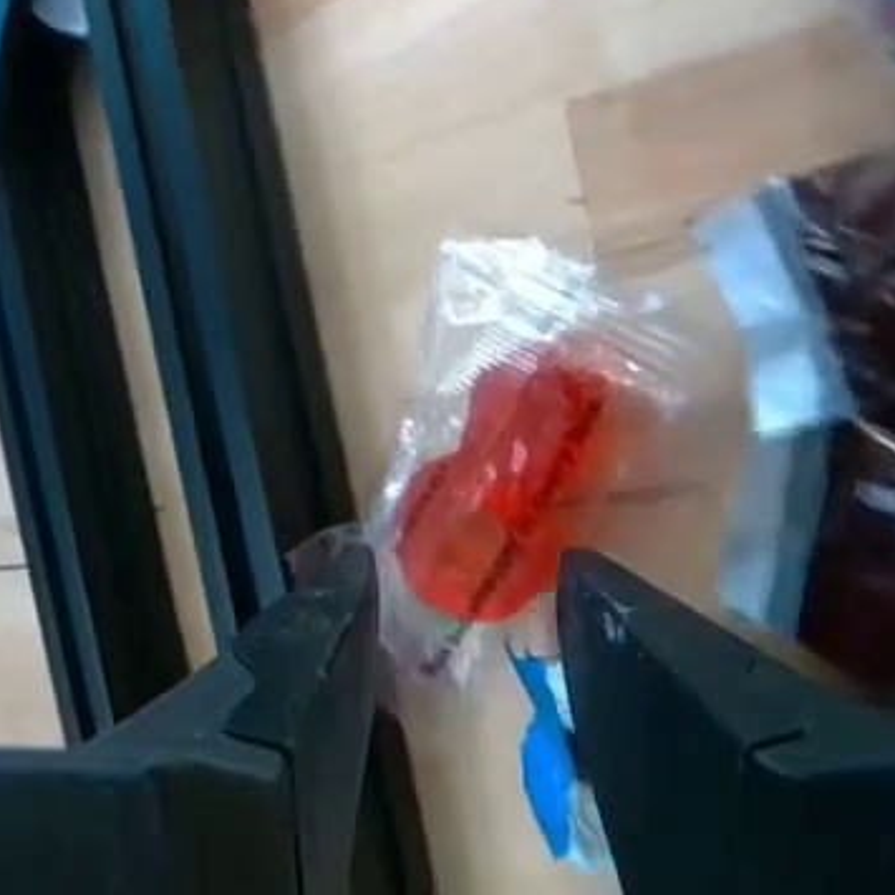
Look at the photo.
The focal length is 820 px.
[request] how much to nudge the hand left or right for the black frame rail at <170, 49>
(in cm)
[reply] 4.7cm left
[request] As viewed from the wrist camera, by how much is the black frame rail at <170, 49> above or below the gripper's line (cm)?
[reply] 7.1cm up
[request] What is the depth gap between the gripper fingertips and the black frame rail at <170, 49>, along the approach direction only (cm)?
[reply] 4.7cm
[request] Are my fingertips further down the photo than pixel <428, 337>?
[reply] yes
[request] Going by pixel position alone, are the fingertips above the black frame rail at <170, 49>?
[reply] no
